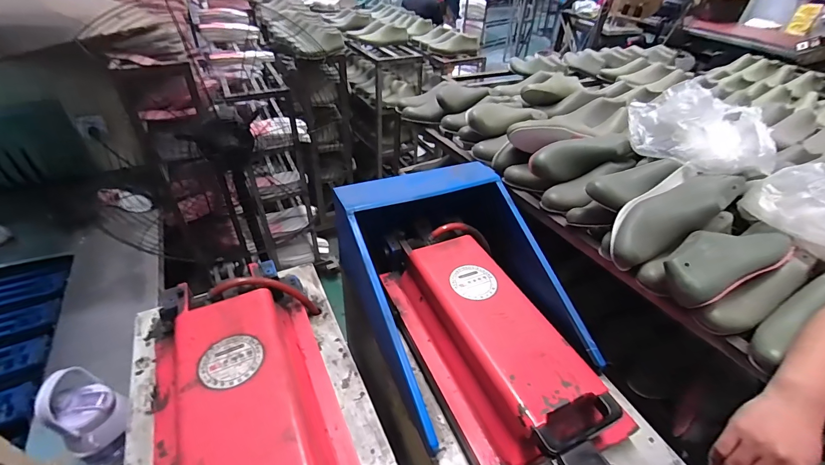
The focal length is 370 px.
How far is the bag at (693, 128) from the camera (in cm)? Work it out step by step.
Edge pixels: (628, 106), (776, 148)
Physical size ≈ 31.7 cm
Apparent size = √((776 − 628)² + (148 − 106)²) = 154 px
Distance = focal length × physical size / apparent size = 370 × 31.7 / 154 = 76.2 cm
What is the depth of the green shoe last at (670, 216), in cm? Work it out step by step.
Edge pixels: (610, 248), (745, 178)
Physical size ≈ 28.7 cm
Apparent size = √((745 − 610)² + (248 − 178)²) = 152 px
Distance = focal length × physical size / apparent size = 370 × 28.7 / 152 = 69.9 cm
